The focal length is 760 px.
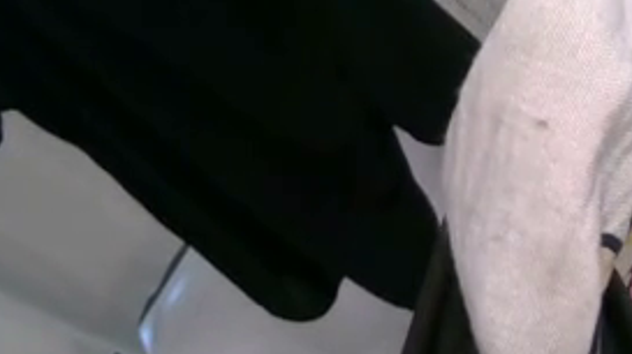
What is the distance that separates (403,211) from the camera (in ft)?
2.58

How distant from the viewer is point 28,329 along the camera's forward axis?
1506 millimetres

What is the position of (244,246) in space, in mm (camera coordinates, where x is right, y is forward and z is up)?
(-71, 813, -74)

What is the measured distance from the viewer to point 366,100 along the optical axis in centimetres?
66.7

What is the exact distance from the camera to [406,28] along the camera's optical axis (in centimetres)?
60.3

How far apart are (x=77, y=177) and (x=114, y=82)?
960 millimetres

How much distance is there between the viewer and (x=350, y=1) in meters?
0.59

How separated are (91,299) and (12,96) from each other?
3.319 feet

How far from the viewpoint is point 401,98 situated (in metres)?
0.65

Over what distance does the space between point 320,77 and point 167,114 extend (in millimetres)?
129

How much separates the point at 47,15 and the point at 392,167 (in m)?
0.33

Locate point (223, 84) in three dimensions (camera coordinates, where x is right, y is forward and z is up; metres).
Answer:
(-0.070, 0.635, 0.074)

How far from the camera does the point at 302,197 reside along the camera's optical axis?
0.74m

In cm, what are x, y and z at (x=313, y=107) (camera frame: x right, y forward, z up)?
(0.2, 66.5, 6.0)

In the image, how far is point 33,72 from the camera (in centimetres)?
62.5

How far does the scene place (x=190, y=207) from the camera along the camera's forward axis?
2.486ft
